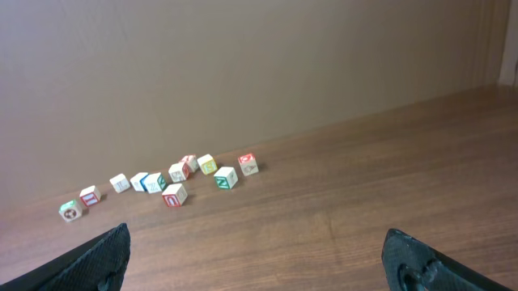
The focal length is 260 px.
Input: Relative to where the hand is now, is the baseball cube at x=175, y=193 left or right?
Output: left
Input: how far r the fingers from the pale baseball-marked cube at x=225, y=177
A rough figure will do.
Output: approximately 385 mm
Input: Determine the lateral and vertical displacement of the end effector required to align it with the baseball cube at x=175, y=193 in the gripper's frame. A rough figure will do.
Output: left: 147 mm, down: 203 mm
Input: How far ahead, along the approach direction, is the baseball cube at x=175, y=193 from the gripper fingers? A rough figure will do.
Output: approximately 317 mm
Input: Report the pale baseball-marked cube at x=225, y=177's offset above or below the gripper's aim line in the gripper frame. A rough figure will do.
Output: down: 180 mm
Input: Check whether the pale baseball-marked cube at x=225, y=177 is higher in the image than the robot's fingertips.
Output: yes
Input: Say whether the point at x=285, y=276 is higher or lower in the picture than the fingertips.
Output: lower
